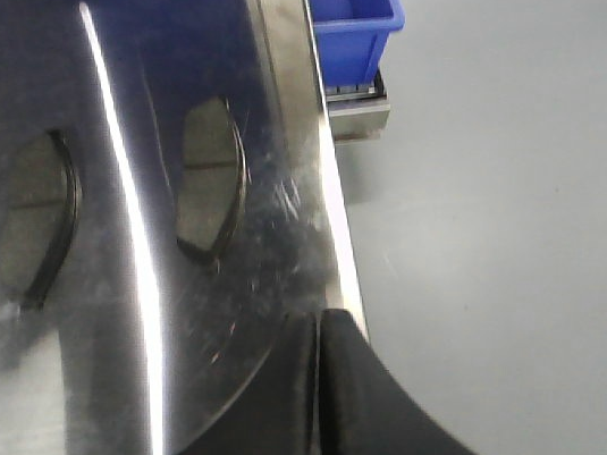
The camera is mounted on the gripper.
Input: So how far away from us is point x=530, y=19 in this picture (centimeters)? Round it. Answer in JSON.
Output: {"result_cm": 135}
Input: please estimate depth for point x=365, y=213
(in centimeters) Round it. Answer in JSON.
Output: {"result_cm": 114}
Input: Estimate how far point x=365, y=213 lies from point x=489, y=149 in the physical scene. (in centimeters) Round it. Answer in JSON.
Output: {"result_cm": 32}
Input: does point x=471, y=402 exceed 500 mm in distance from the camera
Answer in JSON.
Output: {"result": true}
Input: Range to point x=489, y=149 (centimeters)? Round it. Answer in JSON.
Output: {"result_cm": 120}
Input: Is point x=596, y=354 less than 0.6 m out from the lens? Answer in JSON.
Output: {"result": false}
